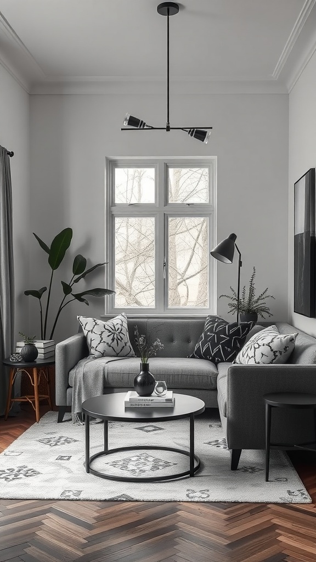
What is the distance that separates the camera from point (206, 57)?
4.68 m

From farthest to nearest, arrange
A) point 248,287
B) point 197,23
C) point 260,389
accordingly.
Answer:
point 248,287 > point 197,23 > point 260,389

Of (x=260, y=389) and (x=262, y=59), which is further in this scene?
(x=262, y=59)

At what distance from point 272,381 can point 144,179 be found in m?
2.97

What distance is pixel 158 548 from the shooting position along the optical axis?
2283mm

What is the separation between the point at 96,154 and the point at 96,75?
0.74m

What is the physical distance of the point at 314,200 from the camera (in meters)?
4.14

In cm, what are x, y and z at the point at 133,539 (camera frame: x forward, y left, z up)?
(237, 11, -113)

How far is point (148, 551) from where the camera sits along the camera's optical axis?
226 cm

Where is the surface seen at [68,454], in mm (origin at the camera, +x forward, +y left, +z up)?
(3521, 584, -1126)

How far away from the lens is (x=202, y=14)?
391cm

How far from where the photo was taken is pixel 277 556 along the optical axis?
2.23 meters

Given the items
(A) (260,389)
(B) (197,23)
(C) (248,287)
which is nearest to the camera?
(A) (260,389)

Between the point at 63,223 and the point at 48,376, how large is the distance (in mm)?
1529

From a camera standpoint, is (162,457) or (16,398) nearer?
(162,457)

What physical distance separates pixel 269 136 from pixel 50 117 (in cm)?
218

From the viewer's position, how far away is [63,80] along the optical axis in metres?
5.25

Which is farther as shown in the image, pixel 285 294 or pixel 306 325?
pixel 285 294

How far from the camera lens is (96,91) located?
5348 millimetres

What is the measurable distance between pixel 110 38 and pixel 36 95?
4.50 ft

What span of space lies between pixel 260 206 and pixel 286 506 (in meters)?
3.22

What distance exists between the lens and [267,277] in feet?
17.4

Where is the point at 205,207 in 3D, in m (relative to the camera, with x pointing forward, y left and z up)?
(5.48, -0.48, 0.74)
